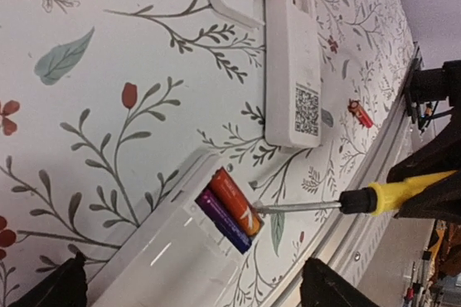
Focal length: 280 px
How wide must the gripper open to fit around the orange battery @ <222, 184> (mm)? 10 millimetres or so.
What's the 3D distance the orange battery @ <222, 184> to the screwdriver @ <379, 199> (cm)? Close to 8.5 centimetres.
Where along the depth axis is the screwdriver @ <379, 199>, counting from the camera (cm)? Approximately 12.4 centimetres.
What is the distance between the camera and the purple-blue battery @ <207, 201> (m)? 0.122 metres.
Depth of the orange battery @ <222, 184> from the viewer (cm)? The orange battery @ <222, 184> sits about 12.7 centimetres away.
